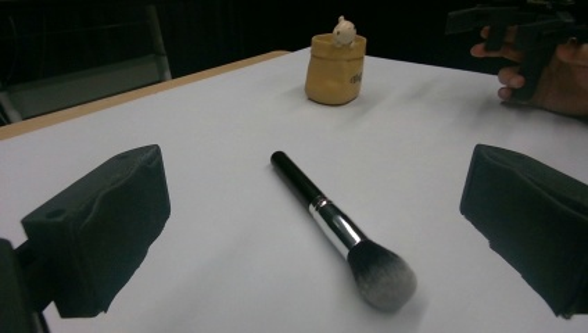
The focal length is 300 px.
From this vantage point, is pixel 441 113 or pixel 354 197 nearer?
pixel 354 197

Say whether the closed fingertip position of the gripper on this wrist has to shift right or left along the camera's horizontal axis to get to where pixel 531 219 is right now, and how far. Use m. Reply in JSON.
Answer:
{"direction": "right", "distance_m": 0.038}

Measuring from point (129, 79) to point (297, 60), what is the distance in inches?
54.52

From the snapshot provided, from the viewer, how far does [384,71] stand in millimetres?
546

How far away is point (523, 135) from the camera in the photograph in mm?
338

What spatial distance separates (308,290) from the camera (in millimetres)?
173

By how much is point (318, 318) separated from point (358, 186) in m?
0.124

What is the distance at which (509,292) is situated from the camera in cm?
17.3

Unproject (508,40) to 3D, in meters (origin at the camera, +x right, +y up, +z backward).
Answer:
(0.257, 0.151, -0.358)

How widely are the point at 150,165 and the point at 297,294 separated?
4.93 inches

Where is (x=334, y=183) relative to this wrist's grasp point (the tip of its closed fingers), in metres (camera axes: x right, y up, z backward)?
(0.025, -0.013, -0.148)

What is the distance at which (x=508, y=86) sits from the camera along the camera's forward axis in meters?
0.382

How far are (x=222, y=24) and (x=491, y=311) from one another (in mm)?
2024

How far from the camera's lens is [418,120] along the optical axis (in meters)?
0.371

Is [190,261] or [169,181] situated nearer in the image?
[190,261]

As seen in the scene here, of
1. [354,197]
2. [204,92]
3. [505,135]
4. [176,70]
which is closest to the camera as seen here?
[354,197]

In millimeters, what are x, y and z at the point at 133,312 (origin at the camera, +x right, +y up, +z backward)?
(-86, -79, -161)

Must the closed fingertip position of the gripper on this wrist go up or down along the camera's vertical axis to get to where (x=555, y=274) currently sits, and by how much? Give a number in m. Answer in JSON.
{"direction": "down", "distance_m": 0.018}

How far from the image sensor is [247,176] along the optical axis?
0.879ft

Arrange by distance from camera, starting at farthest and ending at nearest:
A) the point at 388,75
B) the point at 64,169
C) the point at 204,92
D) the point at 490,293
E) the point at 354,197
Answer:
the point at 388,75
the point at 204,92
the point at 64,169
the point at 354,197
the point at 490,293

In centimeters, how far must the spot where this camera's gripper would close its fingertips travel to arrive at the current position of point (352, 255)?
8.1

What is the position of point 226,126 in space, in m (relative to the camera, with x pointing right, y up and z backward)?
(-0.079, 0.047, -0.352)

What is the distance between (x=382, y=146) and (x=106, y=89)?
169.6 cm

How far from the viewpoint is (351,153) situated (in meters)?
0.303

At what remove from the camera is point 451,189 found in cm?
25.4

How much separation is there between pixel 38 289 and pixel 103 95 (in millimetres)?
1831

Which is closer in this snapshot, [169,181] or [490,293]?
[490,293]
